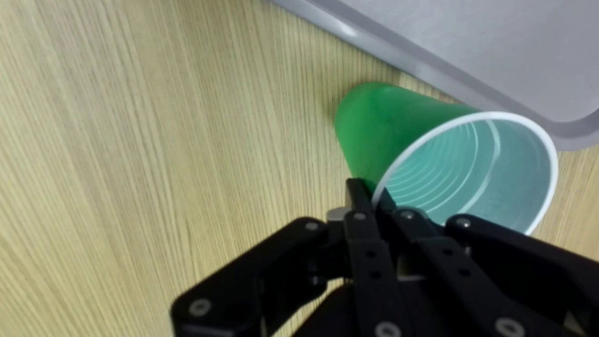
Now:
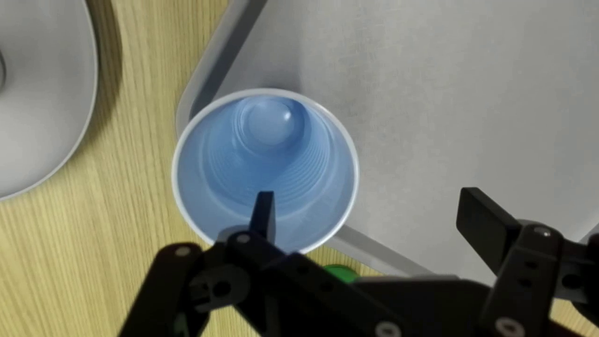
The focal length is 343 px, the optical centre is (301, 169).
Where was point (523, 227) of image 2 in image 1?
on the gripper
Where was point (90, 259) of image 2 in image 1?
[41, 108]
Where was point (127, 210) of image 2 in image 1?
[73, 23]
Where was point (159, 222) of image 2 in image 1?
[120, 38]
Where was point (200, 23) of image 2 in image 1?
out of view
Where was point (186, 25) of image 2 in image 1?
out of view
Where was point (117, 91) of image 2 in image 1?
out of view
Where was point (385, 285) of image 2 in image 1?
on the gripper
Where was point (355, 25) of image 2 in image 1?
out of view
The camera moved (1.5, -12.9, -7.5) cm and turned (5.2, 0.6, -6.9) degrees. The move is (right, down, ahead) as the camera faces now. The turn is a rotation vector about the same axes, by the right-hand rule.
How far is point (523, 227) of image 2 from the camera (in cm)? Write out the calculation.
Match in image 1: it moves with the camera, so can't triangulate
Estimated depth ≈ 12.2 cm
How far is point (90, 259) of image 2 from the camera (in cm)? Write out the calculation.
Match in image 1: (41, 108)
Lens distortion: small
Without the rotation = (41, 108) rotated by (-5.2, -0.6, 6.9) degrees = (47, 109)
Shift in y = 109 - 259 = -150 px
Pixels from centre = 109 - 169 = -60 px
Depth = (focal length × move down - pixels from centre × move ahead) / shift = (343 × (-12.9) - (-60) × (-7.5)) / (-150) = (-4424.7 - 450) / (-150) = -4874.7 / (-150) = 32.5 cm
